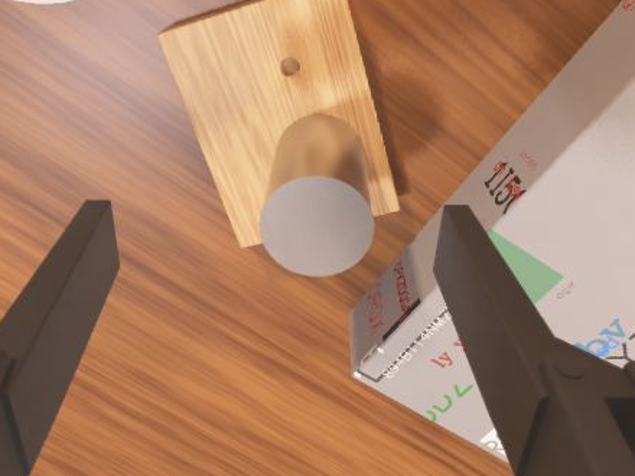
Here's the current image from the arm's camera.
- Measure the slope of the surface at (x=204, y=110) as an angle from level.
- 0°
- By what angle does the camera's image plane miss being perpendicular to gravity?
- 30°
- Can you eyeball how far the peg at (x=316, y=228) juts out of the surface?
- 6.4 cm
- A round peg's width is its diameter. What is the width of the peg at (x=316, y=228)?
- 3.8 cm
